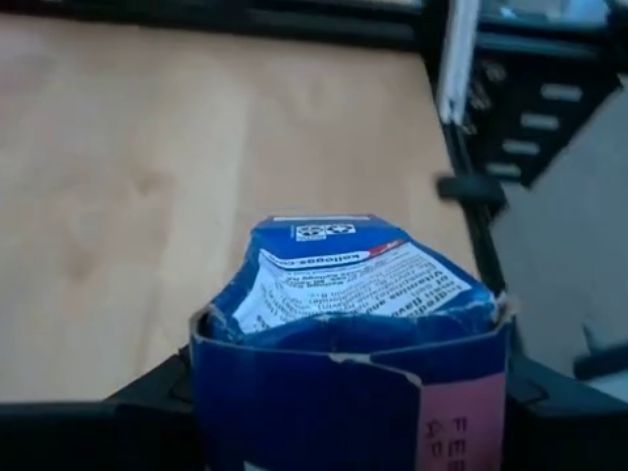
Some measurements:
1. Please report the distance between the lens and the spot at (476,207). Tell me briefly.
36.3 centimeters or so.
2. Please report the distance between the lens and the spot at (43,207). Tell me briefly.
30.1 centimeters or so.
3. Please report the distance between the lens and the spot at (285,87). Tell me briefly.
42.1 centimeters or so.
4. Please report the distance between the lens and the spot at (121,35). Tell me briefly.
43.4 centimeters or so.
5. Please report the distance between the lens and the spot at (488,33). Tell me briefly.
49.6 centimeters or so.
